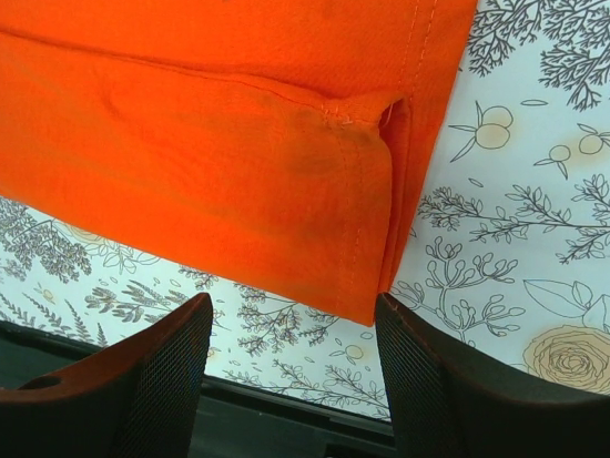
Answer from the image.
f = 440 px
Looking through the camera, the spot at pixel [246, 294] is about 23 cm away.
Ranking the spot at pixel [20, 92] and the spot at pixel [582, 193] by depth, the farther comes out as the spot at pixel [20, 92].
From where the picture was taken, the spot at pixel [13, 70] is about 21 cm away.
